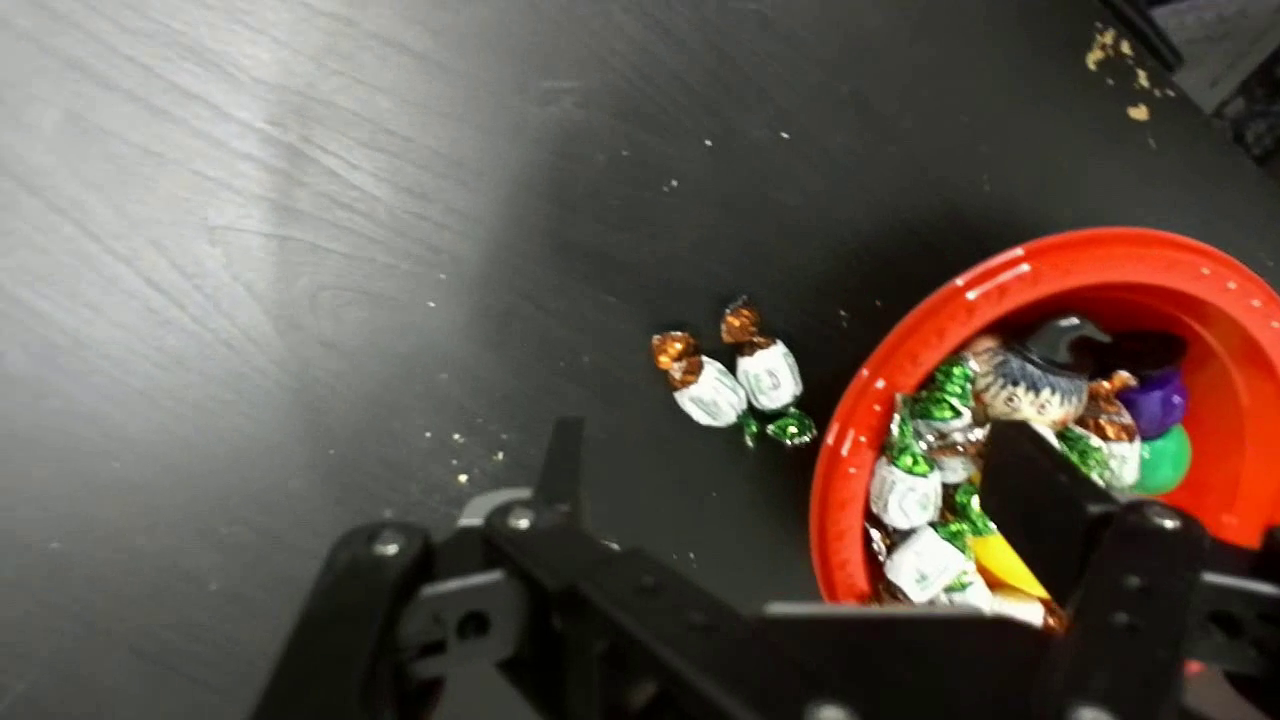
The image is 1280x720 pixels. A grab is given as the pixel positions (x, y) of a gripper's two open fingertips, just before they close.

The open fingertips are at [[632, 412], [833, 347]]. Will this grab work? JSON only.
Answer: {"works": true}

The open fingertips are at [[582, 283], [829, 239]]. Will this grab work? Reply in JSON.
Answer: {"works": false, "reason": "misses"}

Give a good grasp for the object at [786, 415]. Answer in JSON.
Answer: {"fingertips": [[655, 424], [820, 353]]}

